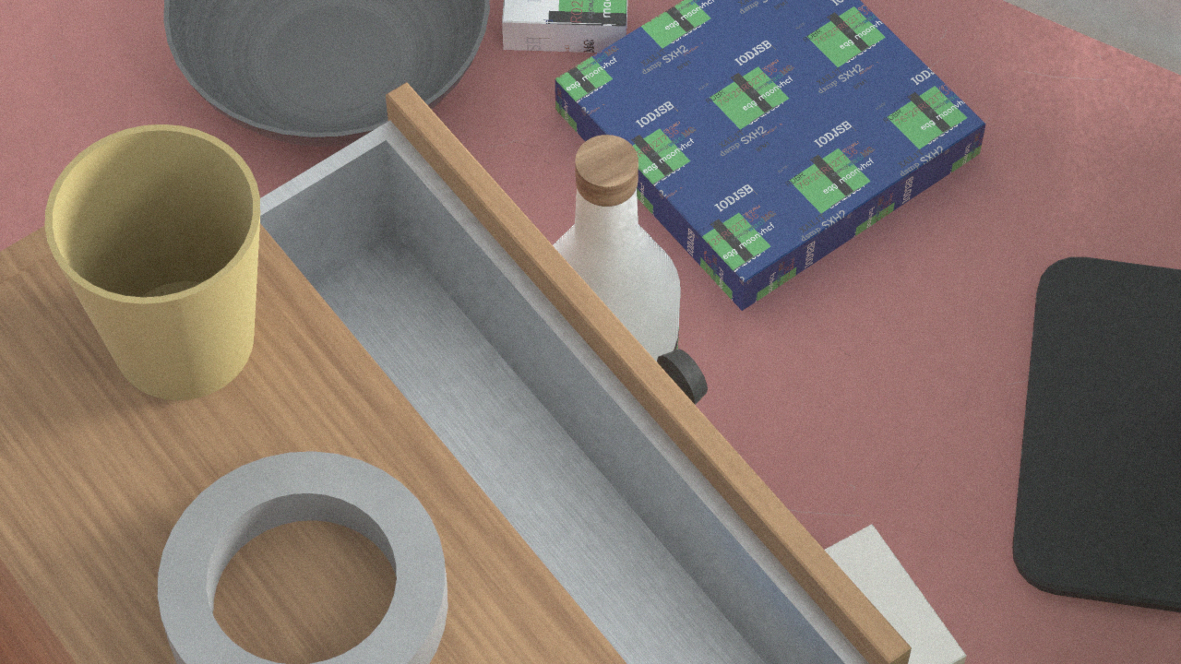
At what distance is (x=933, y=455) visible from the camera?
1.61 meters

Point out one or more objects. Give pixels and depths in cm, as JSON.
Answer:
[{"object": "cup", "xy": [161, 243], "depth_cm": 120.5}, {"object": "box", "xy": [770, 129], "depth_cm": 168.3}]

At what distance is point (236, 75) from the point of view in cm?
173.2

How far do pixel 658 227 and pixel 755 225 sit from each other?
0.222 ft

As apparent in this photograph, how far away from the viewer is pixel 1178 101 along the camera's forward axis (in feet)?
5.69

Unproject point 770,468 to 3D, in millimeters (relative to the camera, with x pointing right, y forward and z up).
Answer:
(102, 1602, -78)

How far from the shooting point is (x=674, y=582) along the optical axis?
128.4 cm

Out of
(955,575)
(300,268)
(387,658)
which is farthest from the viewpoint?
(955,575)

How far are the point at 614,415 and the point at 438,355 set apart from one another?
12.8 cm

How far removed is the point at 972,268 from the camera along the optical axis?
1671 mm

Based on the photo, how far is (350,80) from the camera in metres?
1.74

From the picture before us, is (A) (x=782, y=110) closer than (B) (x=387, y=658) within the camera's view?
No

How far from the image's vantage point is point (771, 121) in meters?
1.69

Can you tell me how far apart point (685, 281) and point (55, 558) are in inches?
23.16

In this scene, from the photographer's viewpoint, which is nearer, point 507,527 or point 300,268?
point 507,527

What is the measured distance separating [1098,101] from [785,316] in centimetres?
25.0

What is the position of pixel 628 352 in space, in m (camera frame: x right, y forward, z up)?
(0.017, 1.231, -0.009)

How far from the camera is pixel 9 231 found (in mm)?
1686
